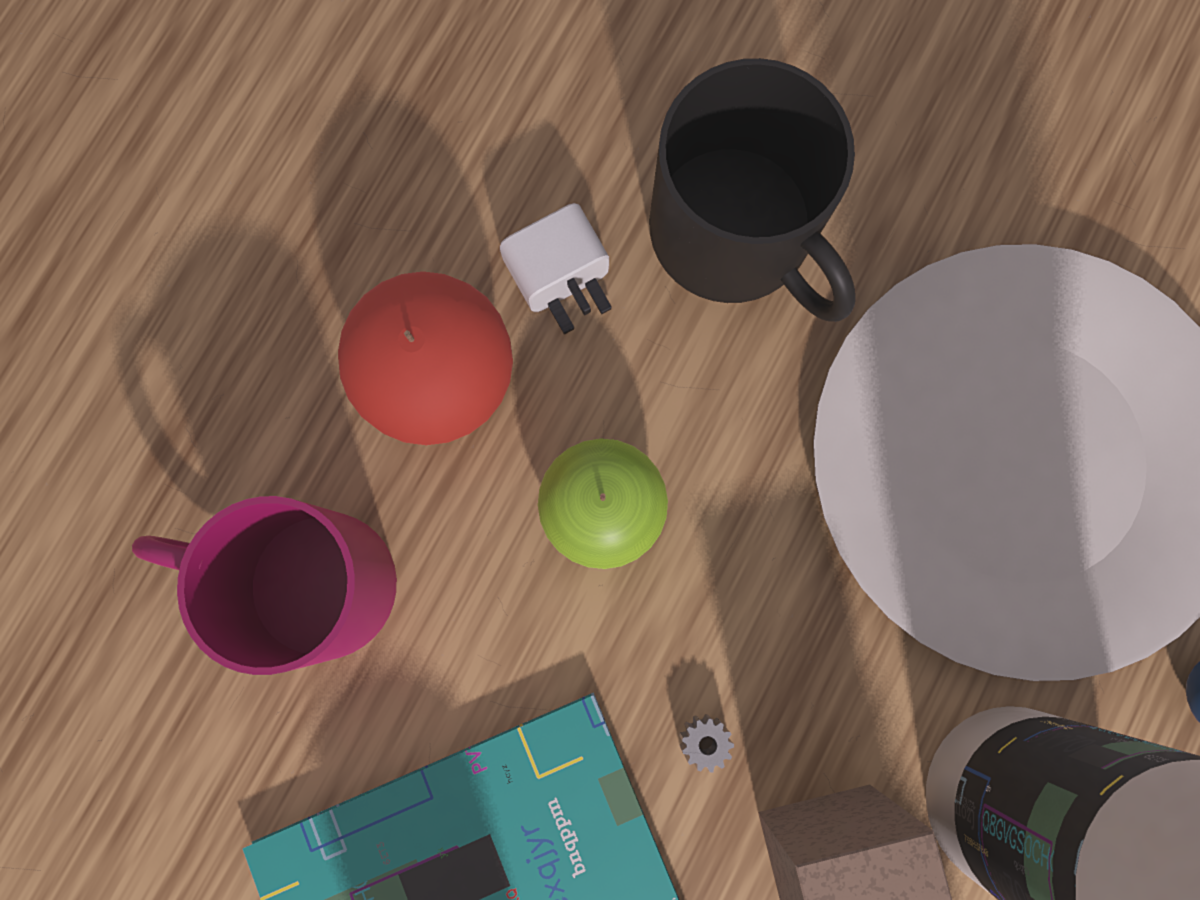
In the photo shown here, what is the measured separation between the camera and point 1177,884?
0.921 feet

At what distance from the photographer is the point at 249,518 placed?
44.3cm

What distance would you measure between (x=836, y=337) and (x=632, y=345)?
0.349ft

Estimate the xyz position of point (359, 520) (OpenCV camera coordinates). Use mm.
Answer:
(-122, 36, 502)

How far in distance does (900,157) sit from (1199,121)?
0.163 metres

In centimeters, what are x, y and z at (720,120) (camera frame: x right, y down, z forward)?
(6.0, -16.3, 49.2)

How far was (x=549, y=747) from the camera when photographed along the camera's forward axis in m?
0.476

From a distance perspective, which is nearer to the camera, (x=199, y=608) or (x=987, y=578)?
(x=199, y=608)

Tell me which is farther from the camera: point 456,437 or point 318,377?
point 318,377

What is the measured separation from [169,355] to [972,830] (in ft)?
1.466

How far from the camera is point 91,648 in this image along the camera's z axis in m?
0.496

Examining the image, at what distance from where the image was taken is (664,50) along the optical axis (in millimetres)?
539

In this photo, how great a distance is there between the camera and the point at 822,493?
1.604 ft

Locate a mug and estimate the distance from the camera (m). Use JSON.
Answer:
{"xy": [753, 182], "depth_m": 0.525}

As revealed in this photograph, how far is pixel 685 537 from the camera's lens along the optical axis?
503 mm

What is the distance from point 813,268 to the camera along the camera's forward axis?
0.522 m

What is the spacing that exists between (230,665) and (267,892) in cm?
13.2

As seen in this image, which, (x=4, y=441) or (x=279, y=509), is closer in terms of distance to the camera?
(x=279, y=509)
